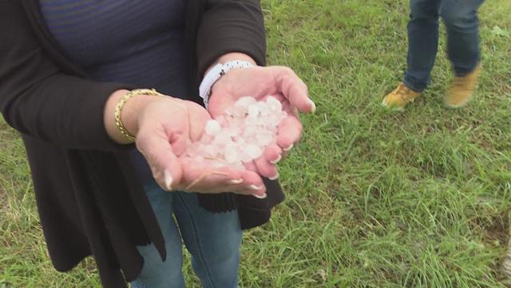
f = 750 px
**Which has more distance from the camera: the point at (x=160, y=138) or the white beaded bracelet at pixel (x=217, y=76)?**
white beaded bracelet at pixel (x=217, y=76)

**Could you estimate how far the gold bracelet at pixel (x=122, y=105) is from the camera in mm? No need to be exact. Just the number.**
928

**What's the camera depth reading for the pile of hailstone at pixel (x=238, y=134) in mm? No need to be exact. Just the number.**
1016

**Which is closer: the point at (x=223, y=247), the point at (x=37, y=167)?**
point at (x=37, y=167)

**Guess how far the point at (x=2, y=95) is from the lens. In mm, please. No need to be exact. Just the number.**
957

**If you measured straight from the point at (x=223, y=247) to the gold bracelet at pixel (x=122, y=105) with a ruler, what would you get in mm? No need to be exact. Just the number.**
400

